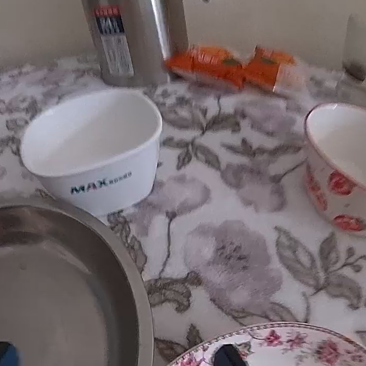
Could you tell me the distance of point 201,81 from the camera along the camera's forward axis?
15.47 inches

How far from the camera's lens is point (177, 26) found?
383mm

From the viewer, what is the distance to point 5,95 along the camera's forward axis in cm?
46.1

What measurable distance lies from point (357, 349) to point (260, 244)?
10.4cm

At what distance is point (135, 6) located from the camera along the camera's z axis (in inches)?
13.35

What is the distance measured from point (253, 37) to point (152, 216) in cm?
39.5

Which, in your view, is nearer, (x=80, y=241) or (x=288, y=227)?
(x=80, y=241)

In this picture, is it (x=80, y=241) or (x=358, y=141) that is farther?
(x=358, y=141)

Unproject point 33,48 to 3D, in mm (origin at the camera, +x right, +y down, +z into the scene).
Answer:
(-276, -289, 551)

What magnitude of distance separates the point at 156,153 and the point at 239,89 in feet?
0.629

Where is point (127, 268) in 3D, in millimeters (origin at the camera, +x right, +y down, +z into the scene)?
(-32, 49, 176)

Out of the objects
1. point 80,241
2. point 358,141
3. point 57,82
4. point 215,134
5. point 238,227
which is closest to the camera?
point 80,241

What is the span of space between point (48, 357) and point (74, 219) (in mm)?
95

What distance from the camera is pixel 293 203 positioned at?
0.255m

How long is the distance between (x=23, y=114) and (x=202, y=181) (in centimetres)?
27.7

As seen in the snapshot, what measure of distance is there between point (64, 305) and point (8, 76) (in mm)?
507

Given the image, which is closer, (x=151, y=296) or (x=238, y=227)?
(x=151, y=296)

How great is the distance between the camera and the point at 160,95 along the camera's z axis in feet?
1.276

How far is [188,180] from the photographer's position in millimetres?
276

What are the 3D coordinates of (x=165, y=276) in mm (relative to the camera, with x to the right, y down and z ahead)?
(-11, 63, 209)

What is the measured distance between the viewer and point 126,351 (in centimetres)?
15.5

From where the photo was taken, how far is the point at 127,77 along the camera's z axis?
0.402m

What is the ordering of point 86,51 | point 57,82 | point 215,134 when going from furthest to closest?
point 86,51
point 57,82
point 215,134
